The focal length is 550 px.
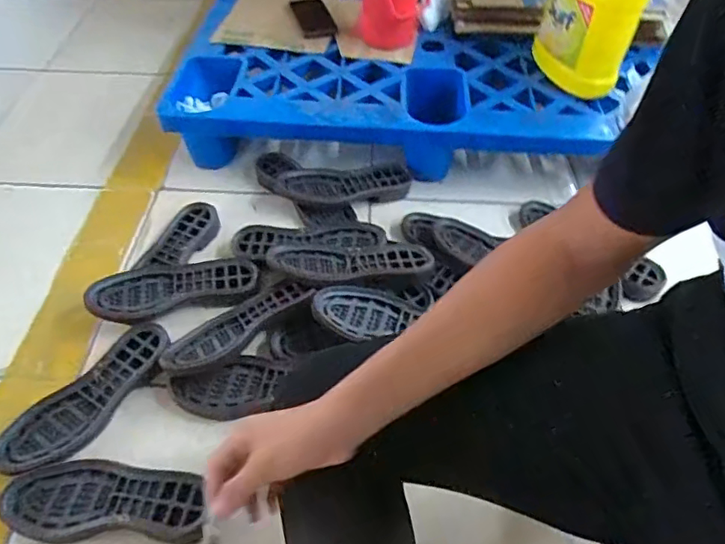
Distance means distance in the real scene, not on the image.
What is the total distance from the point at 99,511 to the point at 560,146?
86.7 centimetres

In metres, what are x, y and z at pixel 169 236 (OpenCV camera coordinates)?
(-0.327, -0.061, 0.932)

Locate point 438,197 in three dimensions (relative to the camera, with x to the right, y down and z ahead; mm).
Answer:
(143, -142, 1051)

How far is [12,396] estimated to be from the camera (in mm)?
758

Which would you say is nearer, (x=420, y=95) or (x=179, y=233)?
(x=179, y=233)

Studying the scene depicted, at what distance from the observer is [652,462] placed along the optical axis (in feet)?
1.560

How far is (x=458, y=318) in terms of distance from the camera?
45.6 centimetres

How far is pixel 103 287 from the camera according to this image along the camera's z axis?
81.8cm

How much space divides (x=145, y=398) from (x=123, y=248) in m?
0.294

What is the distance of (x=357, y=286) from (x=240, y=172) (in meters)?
0.410

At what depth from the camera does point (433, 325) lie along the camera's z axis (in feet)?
1.505

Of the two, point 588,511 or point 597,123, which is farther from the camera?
point 597,123

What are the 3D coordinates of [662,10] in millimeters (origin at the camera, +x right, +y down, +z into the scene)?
(595, -520, 1086)

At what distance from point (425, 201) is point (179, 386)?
0.544 meters

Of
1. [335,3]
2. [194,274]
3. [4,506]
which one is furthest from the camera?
[335,3]

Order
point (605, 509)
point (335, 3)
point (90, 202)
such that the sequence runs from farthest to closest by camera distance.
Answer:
point (335, 3)
point (90, 202)
point (605, 509)

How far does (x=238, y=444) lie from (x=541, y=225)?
31.3 centimetres

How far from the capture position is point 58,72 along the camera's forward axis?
1.296 metres

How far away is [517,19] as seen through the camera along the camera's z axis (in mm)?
1104

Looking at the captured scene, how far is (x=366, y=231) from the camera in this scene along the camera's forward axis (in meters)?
0.924

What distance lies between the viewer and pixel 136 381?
0.771m

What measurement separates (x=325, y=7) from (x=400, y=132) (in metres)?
0.436

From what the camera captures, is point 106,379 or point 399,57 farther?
point 399,57
